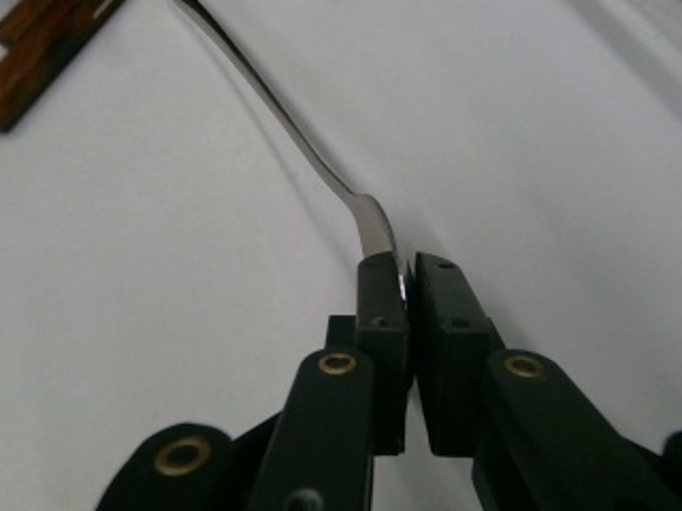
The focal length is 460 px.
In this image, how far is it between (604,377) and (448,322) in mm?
60

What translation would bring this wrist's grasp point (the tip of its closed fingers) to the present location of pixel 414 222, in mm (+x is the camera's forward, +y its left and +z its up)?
(19, -8, 16)

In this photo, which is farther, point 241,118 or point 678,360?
point 241,118

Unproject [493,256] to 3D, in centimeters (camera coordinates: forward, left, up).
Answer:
(12.3, -4.1, 0.0)

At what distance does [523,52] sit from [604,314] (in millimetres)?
87

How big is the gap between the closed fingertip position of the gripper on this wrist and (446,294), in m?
0.031

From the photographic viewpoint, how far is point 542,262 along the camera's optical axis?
12.0cm

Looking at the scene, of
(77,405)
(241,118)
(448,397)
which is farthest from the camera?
(241,118)

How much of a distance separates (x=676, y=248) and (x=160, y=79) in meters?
0.173

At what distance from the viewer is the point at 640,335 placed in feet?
0.358

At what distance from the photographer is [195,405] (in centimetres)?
12.3

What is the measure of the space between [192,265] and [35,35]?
0.382ft

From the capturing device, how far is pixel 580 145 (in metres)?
0.130

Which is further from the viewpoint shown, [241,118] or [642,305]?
[241,118]

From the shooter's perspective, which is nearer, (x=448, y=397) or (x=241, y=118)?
(x=448, y=397)

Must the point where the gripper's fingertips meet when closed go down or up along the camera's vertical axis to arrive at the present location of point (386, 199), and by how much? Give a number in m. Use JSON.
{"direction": "up", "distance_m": 0.023}

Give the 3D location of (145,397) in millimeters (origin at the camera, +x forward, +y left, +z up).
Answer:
(126, 52, -38)

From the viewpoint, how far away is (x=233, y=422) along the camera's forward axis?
4.69 inches

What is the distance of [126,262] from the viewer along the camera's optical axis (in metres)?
0.143

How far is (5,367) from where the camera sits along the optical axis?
0.450 ft

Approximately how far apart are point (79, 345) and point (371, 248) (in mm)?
91

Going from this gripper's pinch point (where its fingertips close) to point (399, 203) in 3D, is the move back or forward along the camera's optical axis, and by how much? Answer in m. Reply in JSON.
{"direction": "forward", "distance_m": 0.022}

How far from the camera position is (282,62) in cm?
16.3

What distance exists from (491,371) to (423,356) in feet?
0.059

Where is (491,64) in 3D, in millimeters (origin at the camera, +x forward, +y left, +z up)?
(146, -48, 61)

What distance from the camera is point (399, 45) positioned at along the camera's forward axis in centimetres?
15.6

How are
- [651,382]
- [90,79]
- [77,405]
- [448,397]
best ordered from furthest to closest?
[90,79], [77,405], [651,382], [448,397]
